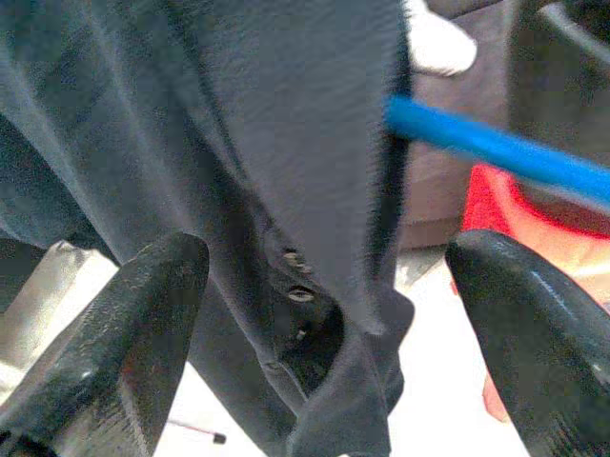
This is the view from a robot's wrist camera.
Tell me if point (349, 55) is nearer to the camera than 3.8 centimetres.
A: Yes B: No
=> B
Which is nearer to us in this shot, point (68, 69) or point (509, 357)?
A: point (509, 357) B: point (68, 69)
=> A
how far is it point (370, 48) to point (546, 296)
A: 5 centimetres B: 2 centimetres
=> A
